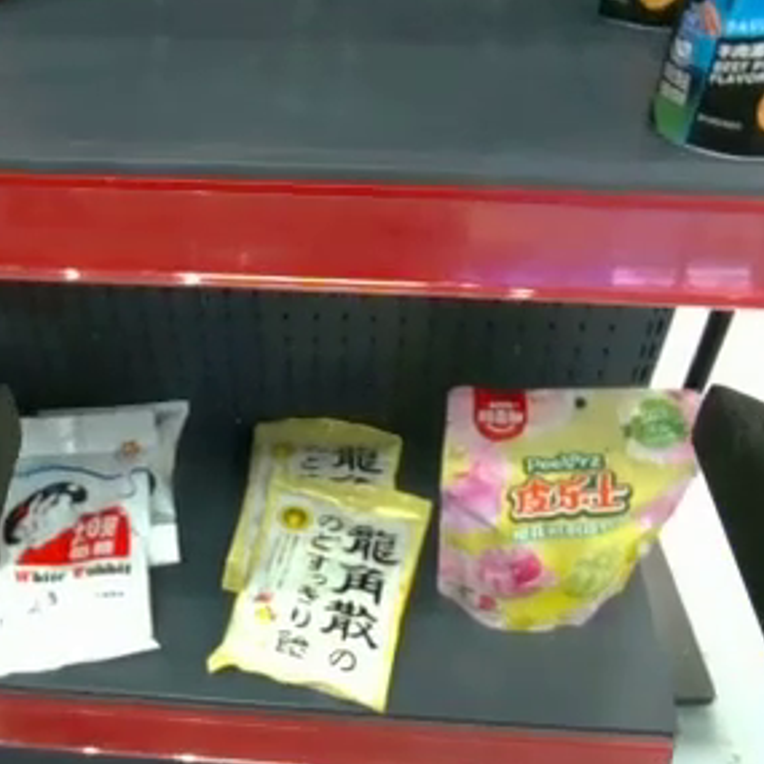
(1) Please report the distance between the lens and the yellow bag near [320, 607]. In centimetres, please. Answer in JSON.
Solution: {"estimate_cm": 67.9}
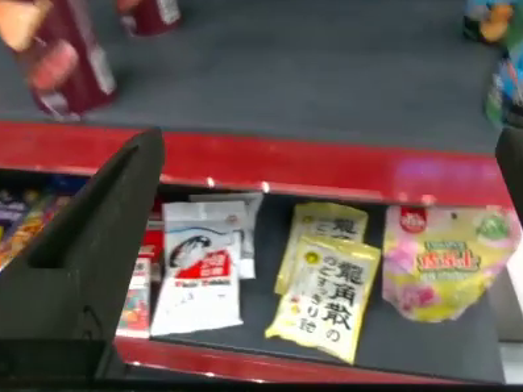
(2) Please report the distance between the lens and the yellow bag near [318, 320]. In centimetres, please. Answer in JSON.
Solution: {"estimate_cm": 65.0}
